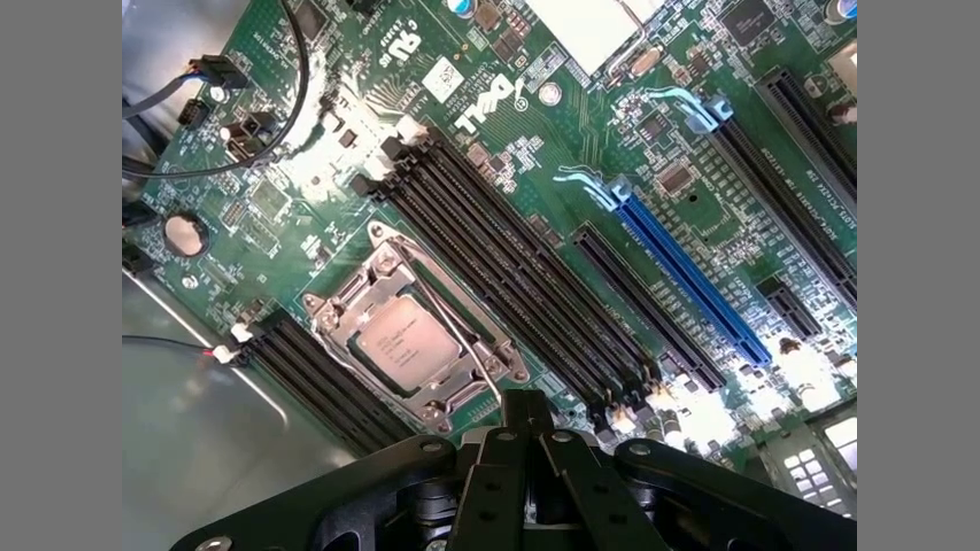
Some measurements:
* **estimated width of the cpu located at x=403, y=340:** 0.040 metres.
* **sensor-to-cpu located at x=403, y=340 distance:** 0.216 metres.
